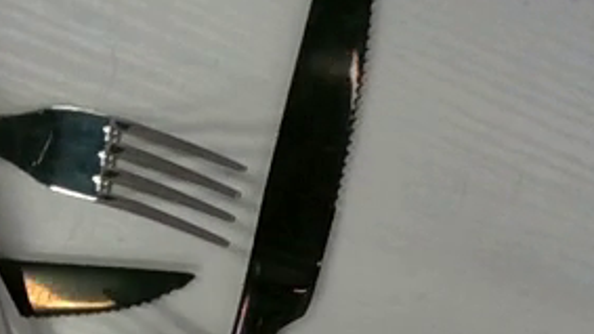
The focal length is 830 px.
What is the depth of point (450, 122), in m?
0.219
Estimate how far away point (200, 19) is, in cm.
21.6
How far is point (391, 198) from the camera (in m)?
0.225
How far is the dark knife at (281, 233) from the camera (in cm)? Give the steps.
Real size ≈ 2.0 cm
Opposite edges: (256, 227), (327, 244)
Size in pixels = √((327 − 256)² + (244 − 227)²) = 73 px
Depth = focal length × real size ÷ size in pixels = 830 × 2.0 ÷ 73 = 22.7 cm
